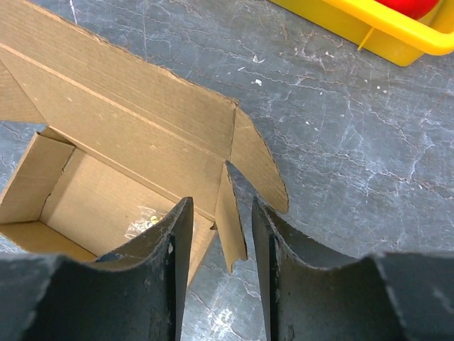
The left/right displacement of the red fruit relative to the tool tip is 16.2 cm to the right.
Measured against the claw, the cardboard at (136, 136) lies left.
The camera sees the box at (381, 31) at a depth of 23.4 cm.
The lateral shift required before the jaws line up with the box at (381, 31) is 13.8 cm to the right.
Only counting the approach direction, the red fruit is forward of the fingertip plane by 16.5 cm.
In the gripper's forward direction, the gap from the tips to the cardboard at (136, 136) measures 5.0 cm.
